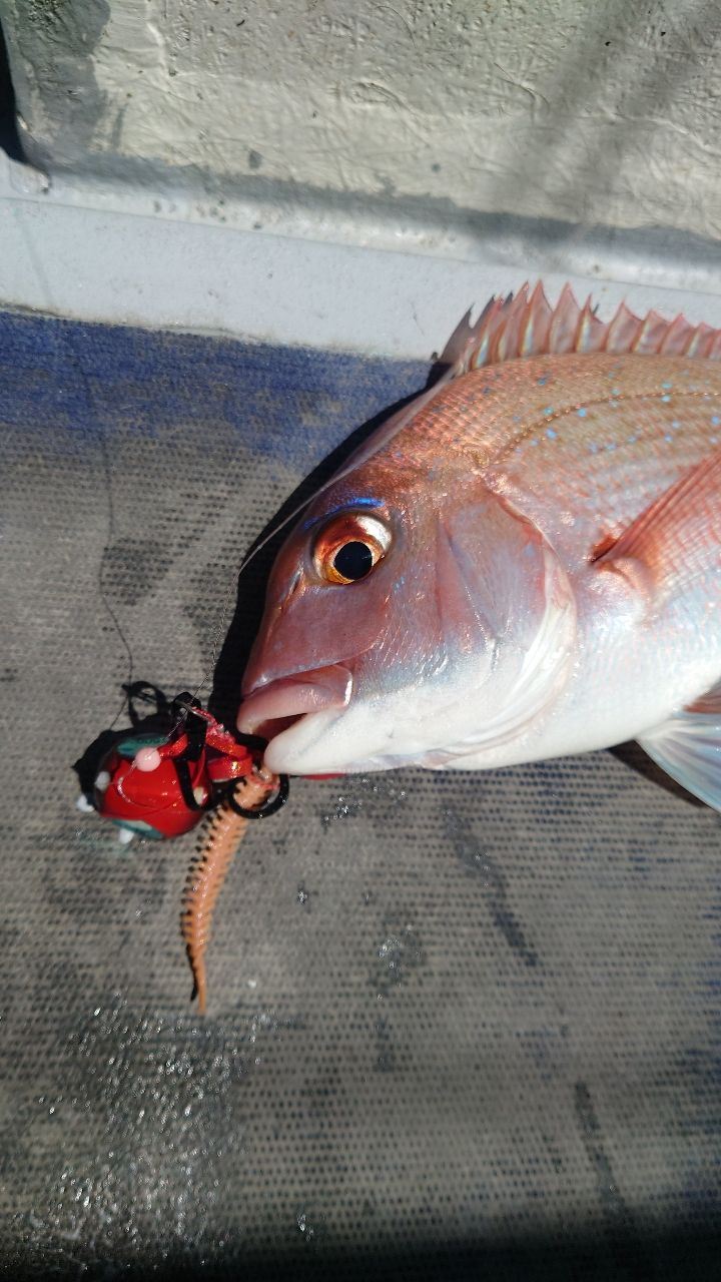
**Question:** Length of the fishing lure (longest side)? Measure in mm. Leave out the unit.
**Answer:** 105

